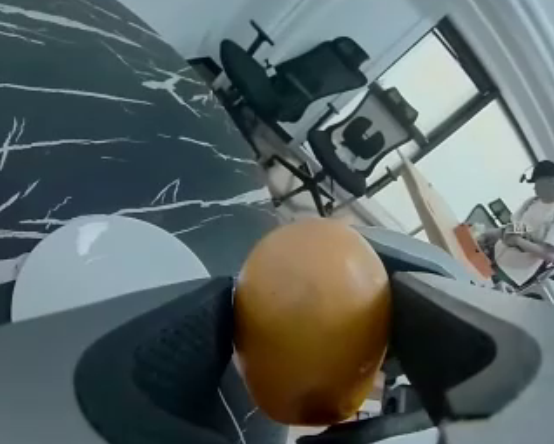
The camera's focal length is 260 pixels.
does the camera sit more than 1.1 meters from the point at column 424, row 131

Yes

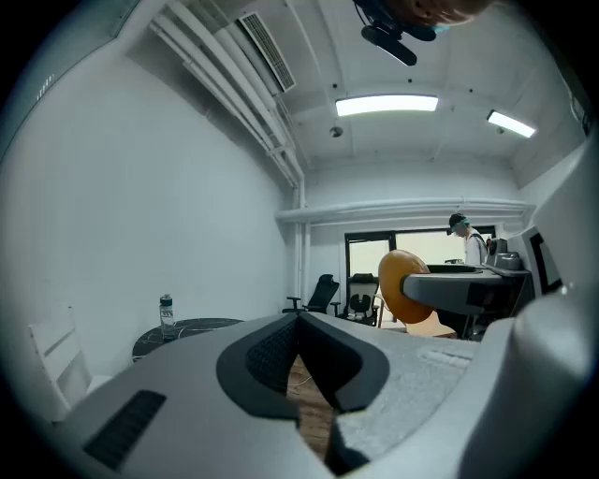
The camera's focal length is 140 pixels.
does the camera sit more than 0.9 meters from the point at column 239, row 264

Yes

